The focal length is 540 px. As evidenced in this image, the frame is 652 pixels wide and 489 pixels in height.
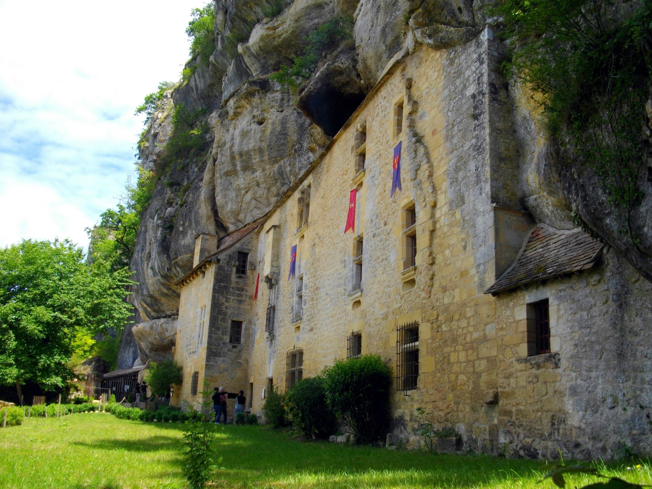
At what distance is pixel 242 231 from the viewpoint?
26.8 metres

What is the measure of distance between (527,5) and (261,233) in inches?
714

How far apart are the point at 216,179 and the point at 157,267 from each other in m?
7.83

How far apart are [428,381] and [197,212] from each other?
2182cm

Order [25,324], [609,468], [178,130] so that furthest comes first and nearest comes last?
[178,130]
[25,324]
[609,468]

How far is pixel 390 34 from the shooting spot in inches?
581

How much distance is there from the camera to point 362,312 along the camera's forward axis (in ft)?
44.1

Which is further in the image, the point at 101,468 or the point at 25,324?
the point at 25,324

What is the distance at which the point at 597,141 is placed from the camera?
21.0 ft

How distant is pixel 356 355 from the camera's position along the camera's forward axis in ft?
44.0

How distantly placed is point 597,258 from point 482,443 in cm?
343

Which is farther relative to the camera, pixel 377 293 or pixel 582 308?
pixel 377 293

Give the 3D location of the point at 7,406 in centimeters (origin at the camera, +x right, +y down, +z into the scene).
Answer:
(-1085, 550, 1836)

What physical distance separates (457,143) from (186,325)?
19.8 m

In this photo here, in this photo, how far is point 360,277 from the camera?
47.2ft

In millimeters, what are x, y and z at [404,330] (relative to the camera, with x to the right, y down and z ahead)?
(1642, 1803, 11328)

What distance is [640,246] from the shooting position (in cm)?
582

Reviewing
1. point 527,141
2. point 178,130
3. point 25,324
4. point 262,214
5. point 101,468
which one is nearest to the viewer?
point 101,468

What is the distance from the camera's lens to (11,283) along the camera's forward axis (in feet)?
78.8

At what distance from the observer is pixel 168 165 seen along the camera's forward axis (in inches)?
1398

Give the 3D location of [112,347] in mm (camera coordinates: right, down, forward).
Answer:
(-17970, 8657, 45375)

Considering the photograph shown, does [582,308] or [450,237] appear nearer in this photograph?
[582,308]

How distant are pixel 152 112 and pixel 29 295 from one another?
23.3 m
